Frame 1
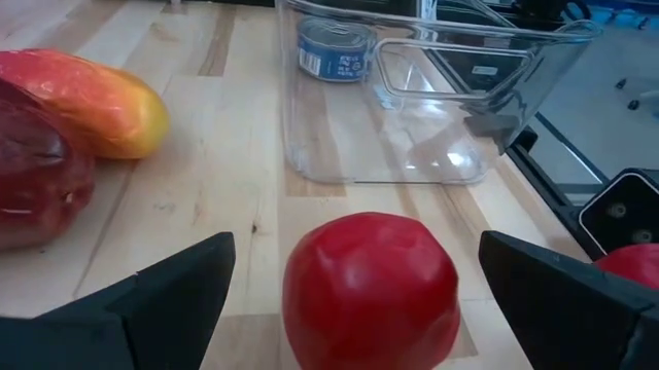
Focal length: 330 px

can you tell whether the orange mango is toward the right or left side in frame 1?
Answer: Left
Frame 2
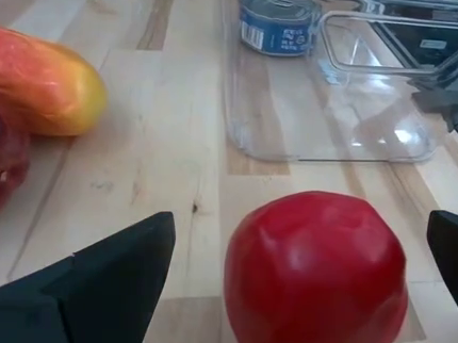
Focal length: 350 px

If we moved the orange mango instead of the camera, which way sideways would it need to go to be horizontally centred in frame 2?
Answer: Right
